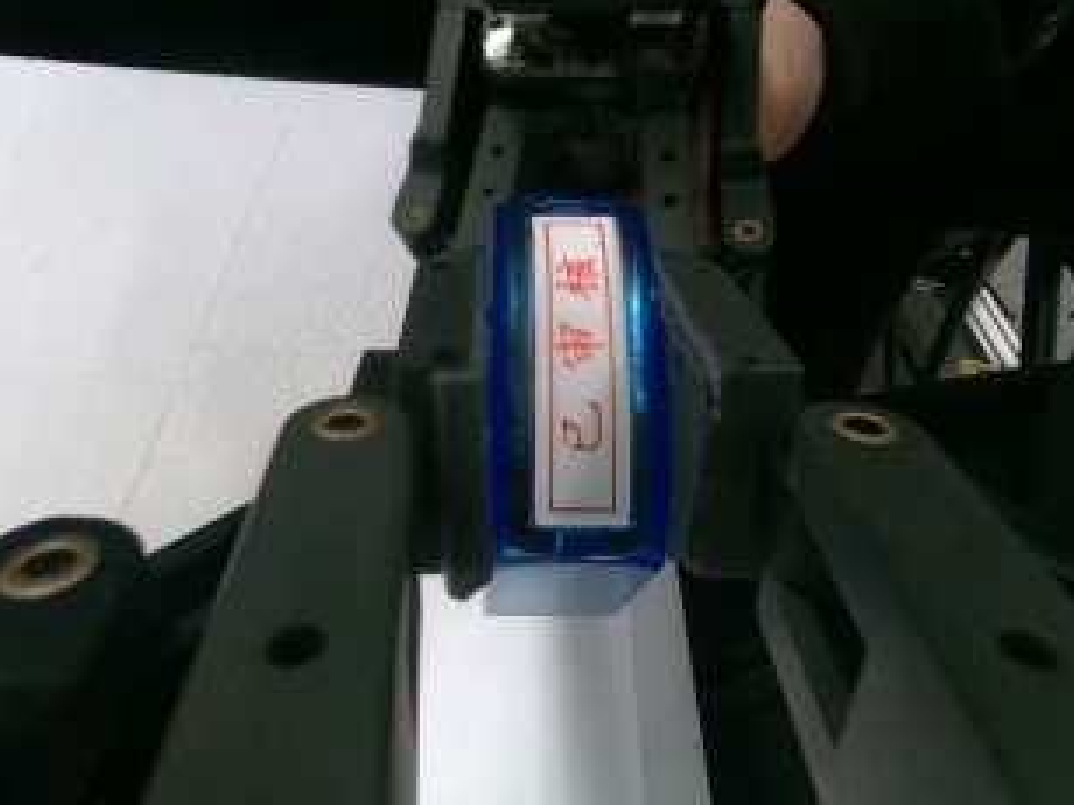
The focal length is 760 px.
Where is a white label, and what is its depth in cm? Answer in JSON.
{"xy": [578, 320], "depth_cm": 10.5}
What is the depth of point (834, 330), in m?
0.427
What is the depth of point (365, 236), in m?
0.392
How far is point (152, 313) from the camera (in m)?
0.341
